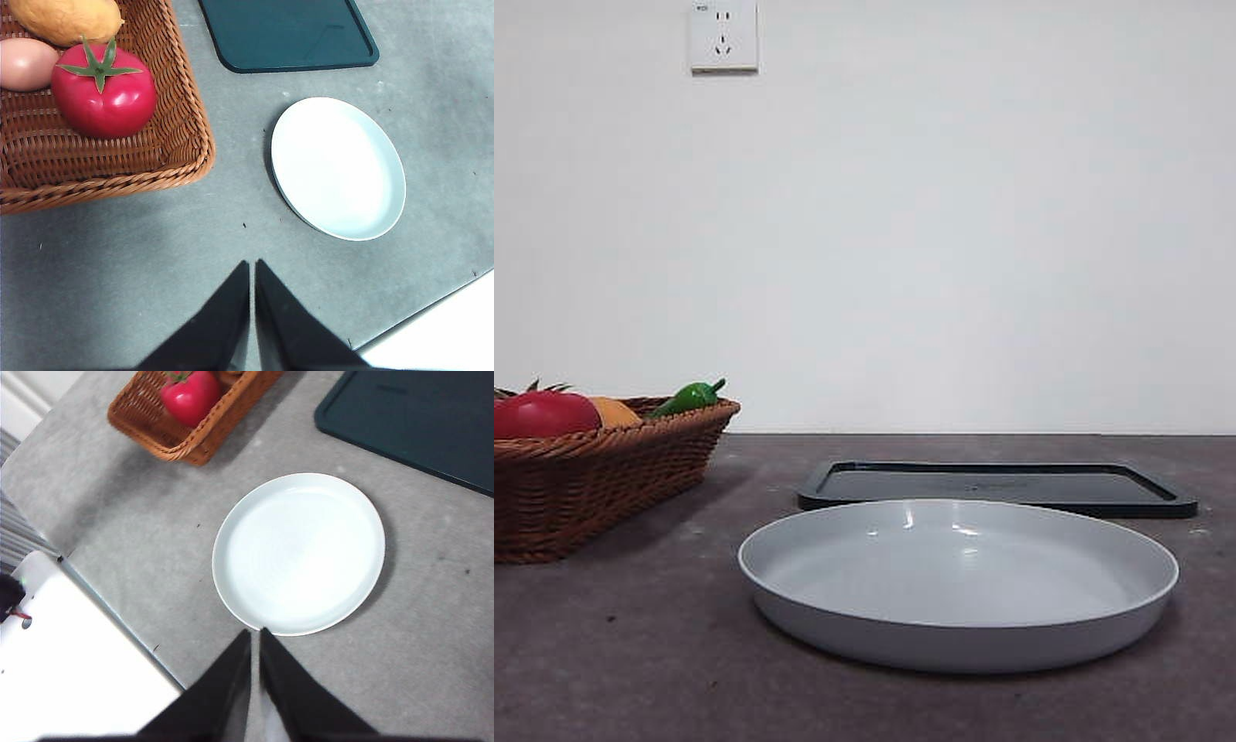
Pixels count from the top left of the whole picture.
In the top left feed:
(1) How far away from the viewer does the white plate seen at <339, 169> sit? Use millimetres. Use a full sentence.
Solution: The camera sees the white plate seen at <339, 169> at a depth of 438 millimeters.
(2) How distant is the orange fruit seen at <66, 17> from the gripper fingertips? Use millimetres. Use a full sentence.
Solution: The distance separating the orange fruit seen at <66, 17> from the fingertips is 307 millimeters.
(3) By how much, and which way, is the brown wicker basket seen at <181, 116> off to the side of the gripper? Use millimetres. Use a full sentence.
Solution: Laterally, the brown wicker basket seen at <181, 116> lies away from the gripper tips by 68 millimeters to the left.
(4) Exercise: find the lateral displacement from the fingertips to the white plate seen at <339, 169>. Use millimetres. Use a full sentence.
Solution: The TCP must translate sideways to align with the white plate seen at <339, 169>, by 107 millimeters to the right.
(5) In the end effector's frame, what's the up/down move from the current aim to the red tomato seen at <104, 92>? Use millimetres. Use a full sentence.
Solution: According to the wrist camera, the red tomato seen at <104, 92> sits relative to the claw's center line at 43 millimeters up.
